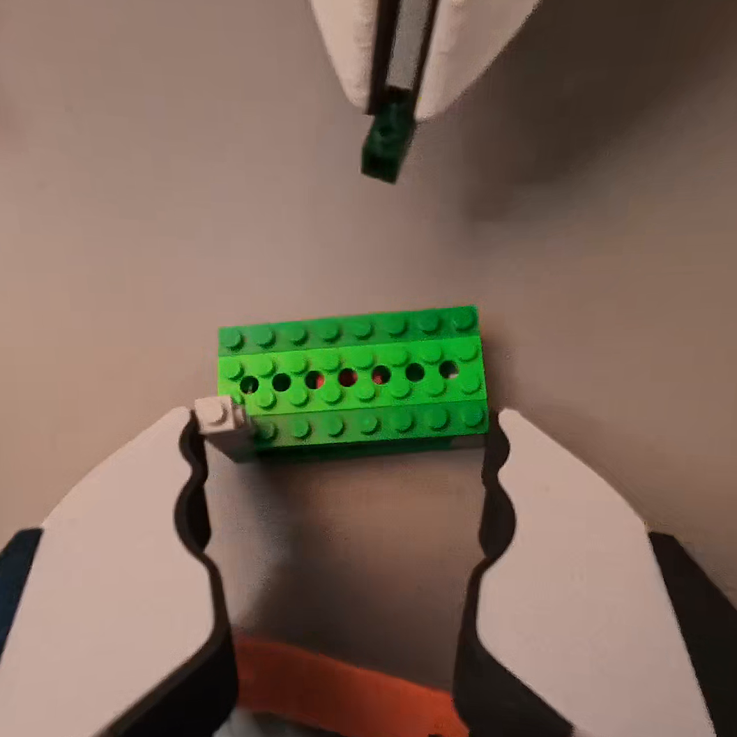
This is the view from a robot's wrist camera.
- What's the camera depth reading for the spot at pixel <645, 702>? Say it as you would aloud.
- Six centimetres
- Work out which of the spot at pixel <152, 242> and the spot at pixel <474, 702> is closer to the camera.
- The spot at pixel <474, 702>
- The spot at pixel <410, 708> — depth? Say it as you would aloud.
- Twelve centimetres
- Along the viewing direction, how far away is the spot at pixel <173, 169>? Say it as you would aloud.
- Nineteen centimetres
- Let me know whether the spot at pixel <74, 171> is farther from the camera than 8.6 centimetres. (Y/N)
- Y
